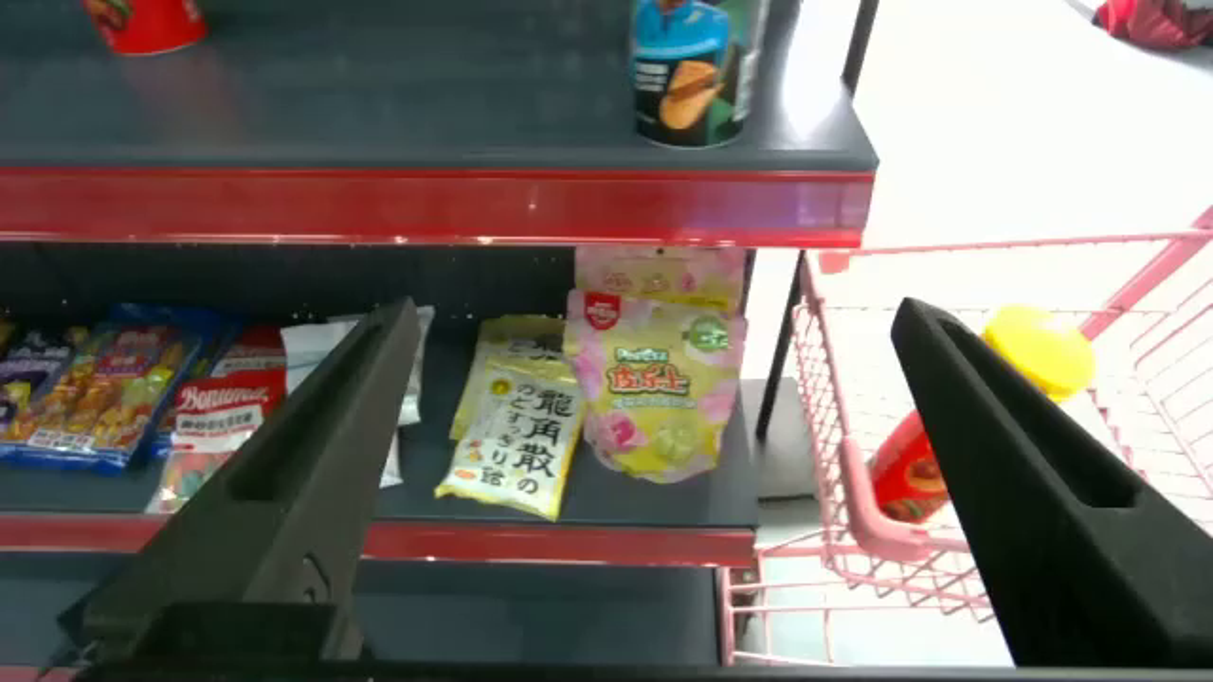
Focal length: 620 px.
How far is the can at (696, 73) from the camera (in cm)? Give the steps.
Real span ≈ 6.2 cm
Endpoints: (632, 73), (755, 73)
Span in the image = 755 - 632 = 123 px
Depth = focal length × real span / span in the image = 620 × 6.2 / 123 = 31.3 cm
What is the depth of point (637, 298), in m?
0.638
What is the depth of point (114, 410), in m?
0.709
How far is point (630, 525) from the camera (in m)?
0.634
